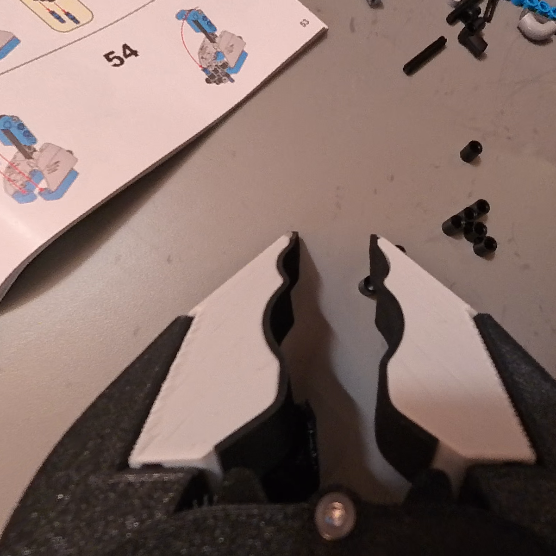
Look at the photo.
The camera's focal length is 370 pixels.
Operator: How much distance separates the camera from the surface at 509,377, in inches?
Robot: 2.8 inches
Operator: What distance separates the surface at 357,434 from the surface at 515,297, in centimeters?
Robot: 9.5 centimeters
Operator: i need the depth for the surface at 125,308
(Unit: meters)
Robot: 0.147 meters
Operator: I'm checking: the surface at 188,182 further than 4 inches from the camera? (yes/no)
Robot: Yes
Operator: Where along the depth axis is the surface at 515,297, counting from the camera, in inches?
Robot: 6.2 inches
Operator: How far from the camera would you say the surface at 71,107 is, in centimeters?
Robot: 15.2 centimeters
